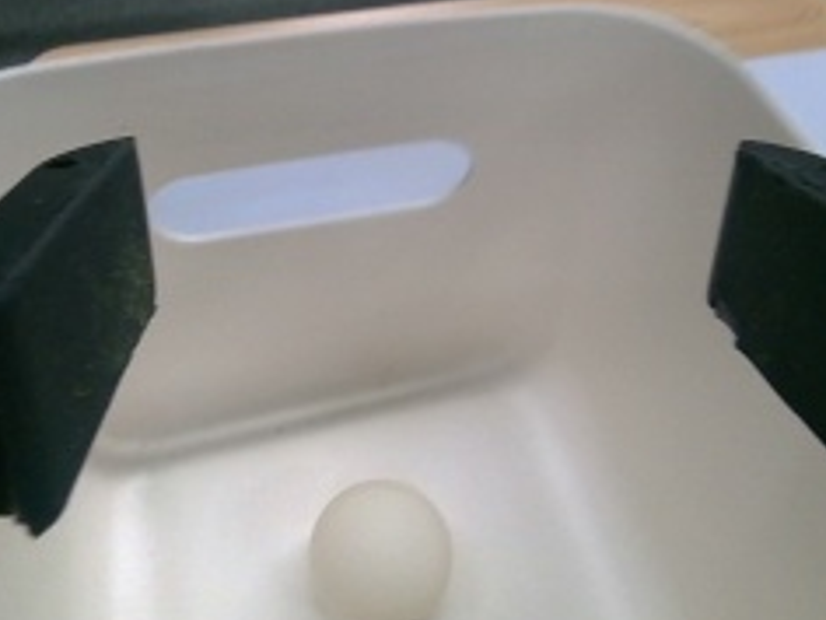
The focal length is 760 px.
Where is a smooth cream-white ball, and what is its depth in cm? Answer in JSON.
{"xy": [383, 541], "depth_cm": 22.6}
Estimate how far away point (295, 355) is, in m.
0.249
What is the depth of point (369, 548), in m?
0.225
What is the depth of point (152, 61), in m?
0.157
